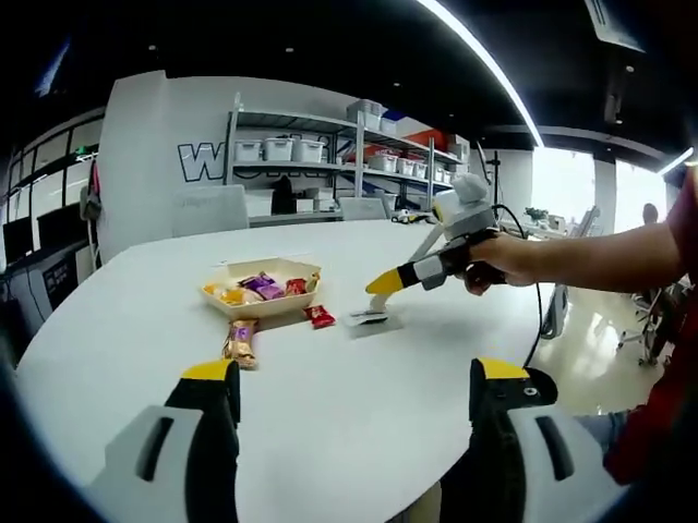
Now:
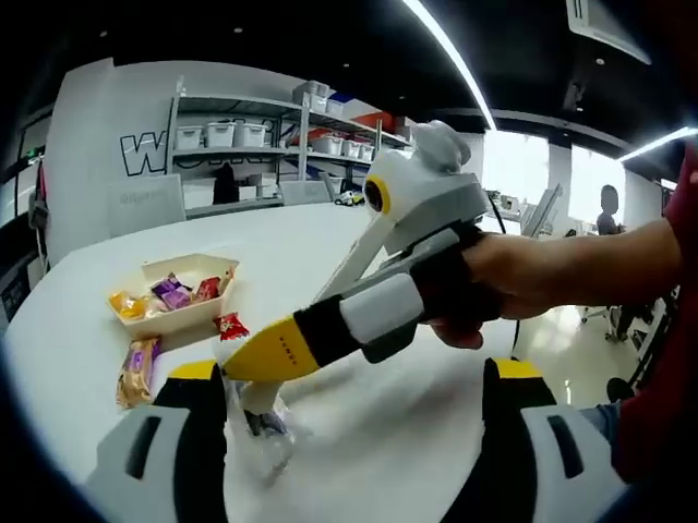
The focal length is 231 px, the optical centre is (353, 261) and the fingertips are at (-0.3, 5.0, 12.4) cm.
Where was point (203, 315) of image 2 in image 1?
[297, 305]
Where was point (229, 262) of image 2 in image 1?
[312, 267]
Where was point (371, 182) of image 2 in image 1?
[433, 207]
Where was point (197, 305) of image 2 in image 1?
[293, 297]
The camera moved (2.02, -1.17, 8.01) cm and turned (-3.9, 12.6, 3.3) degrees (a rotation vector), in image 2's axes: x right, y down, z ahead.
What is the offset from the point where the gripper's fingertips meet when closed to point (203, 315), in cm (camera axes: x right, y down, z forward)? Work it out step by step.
Same point in image 1: (297, 305)
Lens distortion: too large to triangulate
Depth by eye ≈ 19.5 cm
Right of the camera ≈ -15.4 cm
Down from the camera ≈ 5.5 cm
From the fingertips = (right, down, depth) - fingertips = (-15.4, 5.5, 19.5) - (-0.3, 5.0, 12.4) = (-15.1, 0.5, 7.1) cm
Is that point where the fingertips would close? no
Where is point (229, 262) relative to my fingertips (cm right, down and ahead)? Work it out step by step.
Same point in image 1: (312, 267)
Lens distortion: too large to triangulate
Depth by eye ≈ 31.4 cm
Right of the camera ≈ -18.8 cm
Down from the camera ≈ 0.1 cm
From the fingertips = (right, down, depth) - fingertips = (-18.8, 0.1, 31.4) - (-0.3, 5.0, 12.4) = (-18.5, -4.9, 19.0) cm
Is that point where the fingertips would close? no
